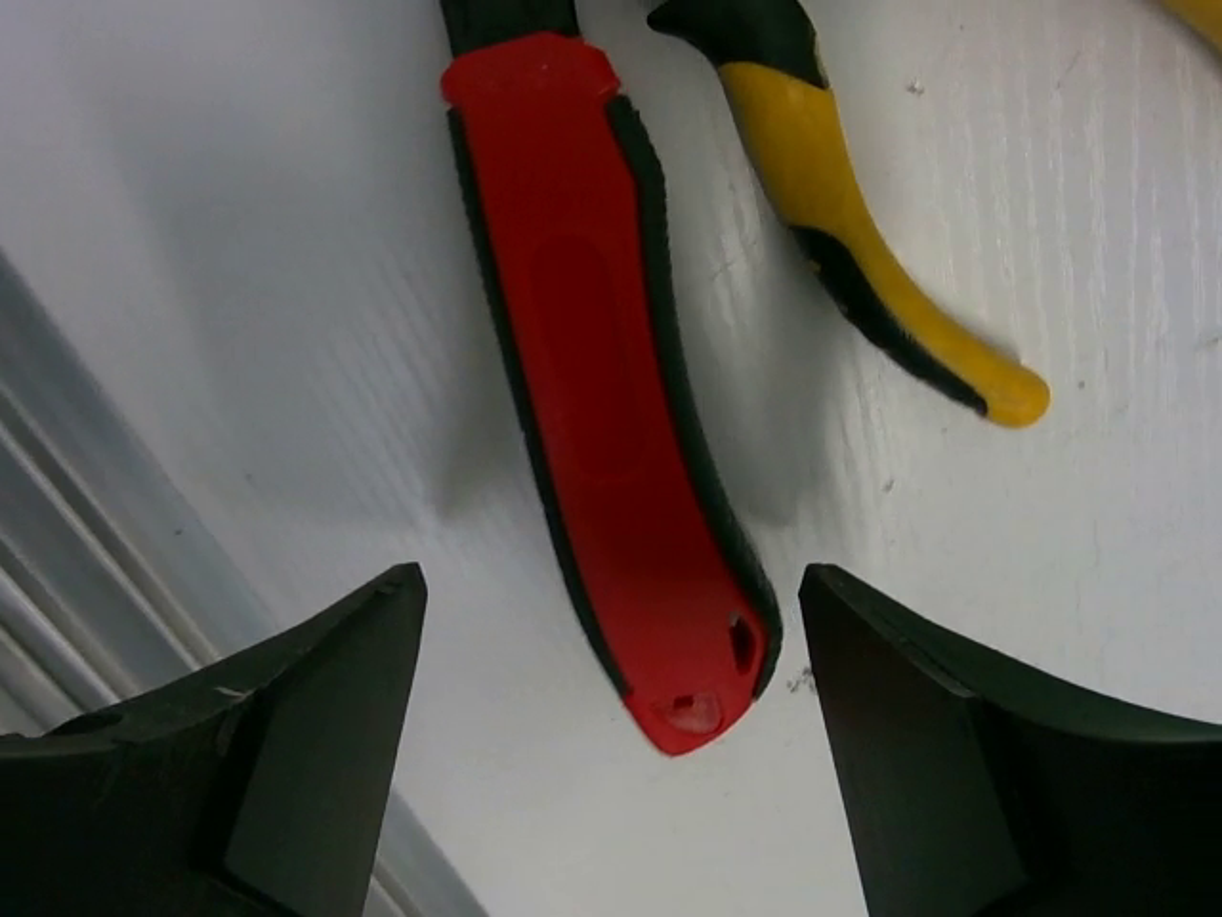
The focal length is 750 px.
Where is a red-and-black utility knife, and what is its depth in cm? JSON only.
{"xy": [558, 163], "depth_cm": 11.3}
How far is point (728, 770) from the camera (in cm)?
19.6
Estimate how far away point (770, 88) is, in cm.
11.0
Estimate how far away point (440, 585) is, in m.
0.168
